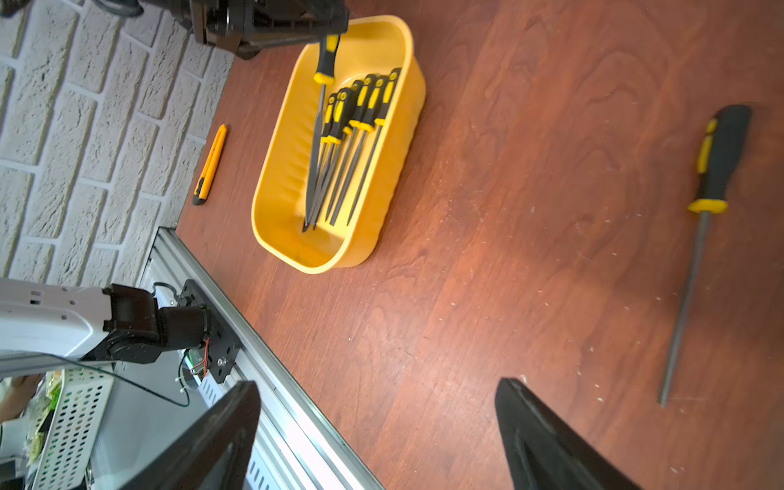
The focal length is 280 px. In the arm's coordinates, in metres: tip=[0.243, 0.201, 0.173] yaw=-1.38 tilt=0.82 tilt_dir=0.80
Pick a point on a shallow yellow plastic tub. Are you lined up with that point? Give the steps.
Shallow yellow plastic tub: pixel (377, 43)
Going straight down, the gripper lands at: (482, 338)
Error right in the picture ≈ -0.087 m
Error up in the picture ≈ 0.285 m
Picture right, in the arm's axes = (cos(yaw), sin(yaw)) = (cos(-1.38), sin(-1.38)) = (0.190, -0.982)
Picture up, in the arm's axes = (-sin(yaw), cos(yaw)) = (0.982, 0.190)
Move = error right × picture right + error up × picture up = -0.087 × (0.190, -0.982) + 0.285 × (0.982, 0.190) = (0.263, 0.140) m
New position = tip + move = (0.243, 0.201) + (0.263, 0.140) = (0.506, 0.341) m
Distance to move = √(0.263² + 0.140²) = 0.298 m
Lined up (within 0.02 m)? 0.298 ≥ 0.02, so no
